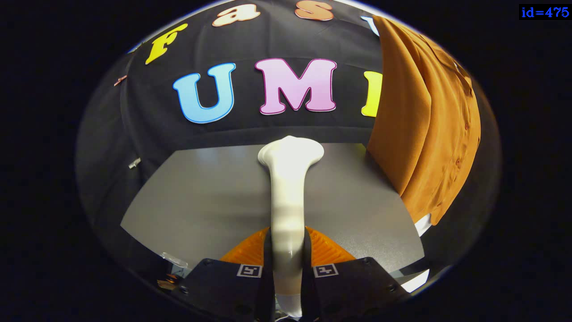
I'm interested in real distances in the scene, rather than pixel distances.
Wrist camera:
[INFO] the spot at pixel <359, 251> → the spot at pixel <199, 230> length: 8.5in
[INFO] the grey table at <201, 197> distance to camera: 8.5in
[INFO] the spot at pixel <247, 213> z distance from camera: 7.7in
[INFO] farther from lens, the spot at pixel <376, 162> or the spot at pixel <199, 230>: The spot at pixel <376, 162>
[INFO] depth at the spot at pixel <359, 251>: 5.3in
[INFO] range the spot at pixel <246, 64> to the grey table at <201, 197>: 24.6in
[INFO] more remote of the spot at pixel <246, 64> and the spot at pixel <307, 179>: The spot at pixel <246, 64>
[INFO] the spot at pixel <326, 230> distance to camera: 6.6in
